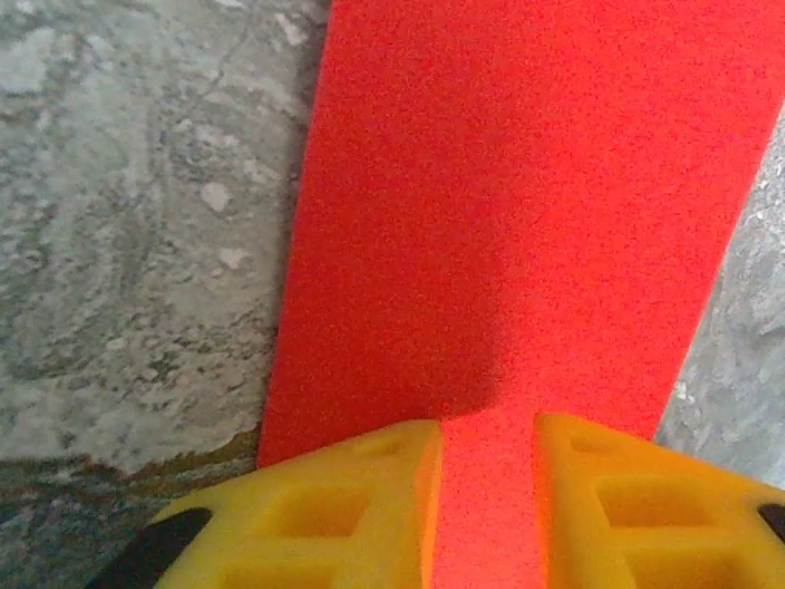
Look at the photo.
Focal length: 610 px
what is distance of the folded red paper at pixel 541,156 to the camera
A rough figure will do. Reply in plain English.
That's 8 centimeters.

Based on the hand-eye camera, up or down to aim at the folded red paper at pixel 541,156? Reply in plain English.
Direction: up.

